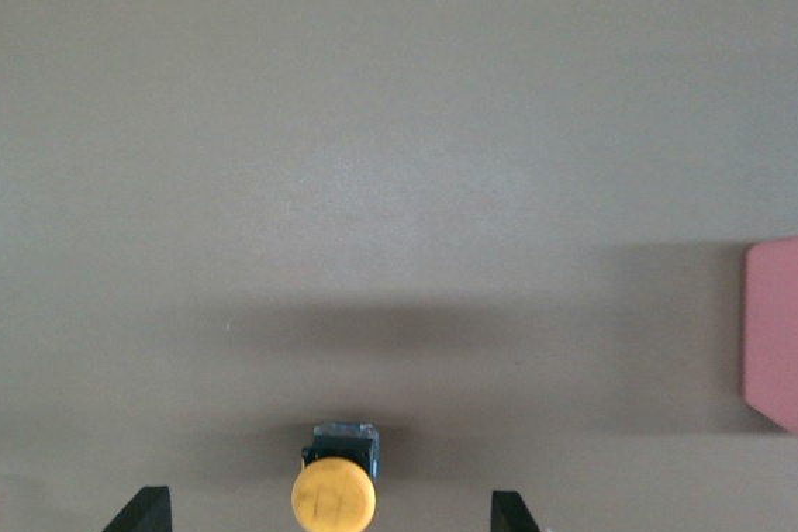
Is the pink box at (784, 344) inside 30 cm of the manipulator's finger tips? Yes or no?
Yes
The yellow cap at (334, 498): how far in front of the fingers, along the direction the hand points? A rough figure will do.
About 3 in
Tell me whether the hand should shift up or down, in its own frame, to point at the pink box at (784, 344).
Up
